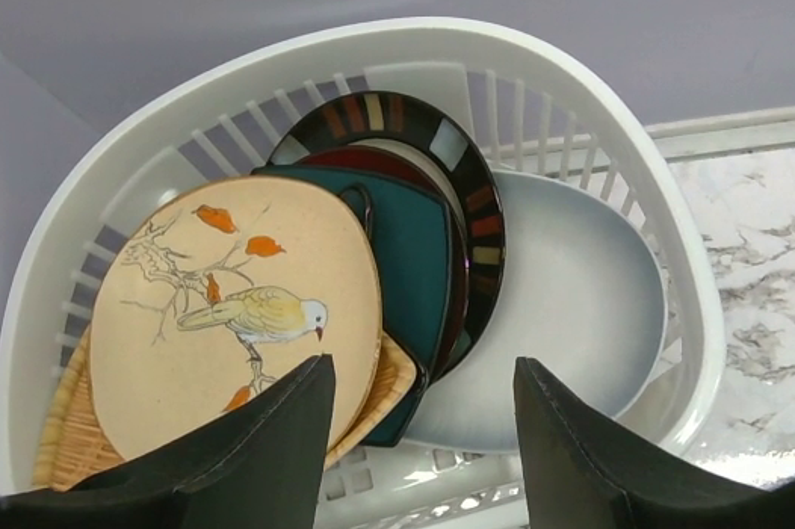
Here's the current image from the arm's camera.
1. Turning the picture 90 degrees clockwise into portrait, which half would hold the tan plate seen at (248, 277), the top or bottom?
top
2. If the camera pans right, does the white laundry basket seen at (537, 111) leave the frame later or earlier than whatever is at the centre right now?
later
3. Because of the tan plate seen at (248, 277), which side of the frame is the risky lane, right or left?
left
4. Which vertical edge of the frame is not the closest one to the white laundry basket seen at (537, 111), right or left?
left
